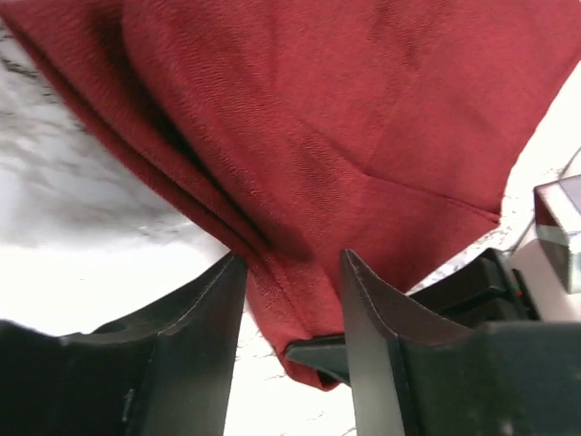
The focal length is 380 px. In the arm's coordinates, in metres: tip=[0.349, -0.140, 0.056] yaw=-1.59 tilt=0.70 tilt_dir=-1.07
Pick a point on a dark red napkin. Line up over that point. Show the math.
Dark red napkin: at (317, 116)
Going straight down, the gripper lands at: (265, 233)
Error right in the picture ≈ 0.038 m
Error up in the picture ≈ 0.042 m
Picture right, in the arm's axes = (cos(yaw), sin(yaw)) = (cos(-1.59), sin(-1.59)) = (-0.019, -1.000)
Picture up, in the arm's axes = (-sin(yaw), cos(yaw)) = (1.000, -0.019)
Move = error right × picture right + error up × picture up = 0.038 × (-0.019, -1.000) + 0.042 × (1.000, -0.019) = (0.041, -0.039) m
New position = tip + move = (0.349, -0.140) + (0.041, -0.039) = (0.390, -0.179) m
Distance to move = √(0.041² + (-0.039)²) = 0.057 m
Lined up before moving (within 0.02 m)? 0.057 ≥ 0.02, so no
